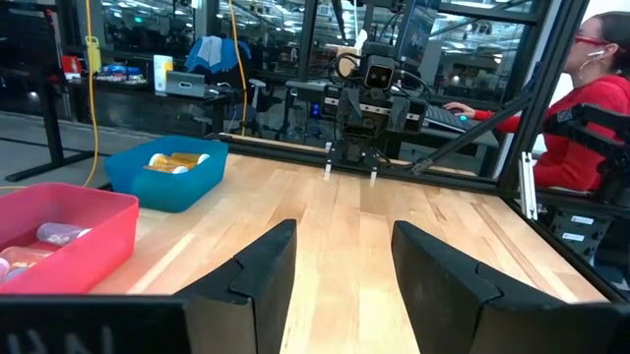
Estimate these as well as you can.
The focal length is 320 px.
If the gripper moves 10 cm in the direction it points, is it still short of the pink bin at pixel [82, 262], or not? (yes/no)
yes
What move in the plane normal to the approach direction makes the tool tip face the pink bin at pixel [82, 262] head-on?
left: 23.0 cm, down: 11.6 cm
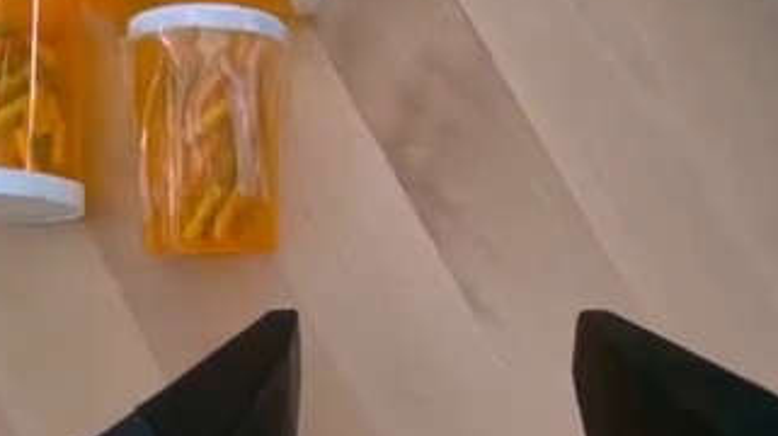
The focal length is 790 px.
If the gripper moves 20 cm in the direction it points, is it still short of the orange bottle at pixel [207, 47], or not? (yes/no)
no
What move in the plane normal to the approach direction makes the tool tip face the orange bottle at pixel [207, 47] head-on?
left: 5.0 cm, up: 2.7 cm
